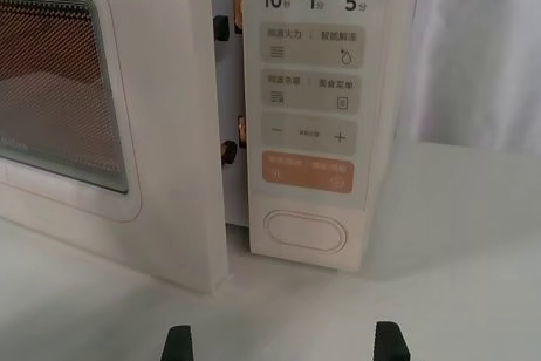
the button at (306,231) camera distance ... 31 cm
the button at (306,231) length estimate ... 6 cm
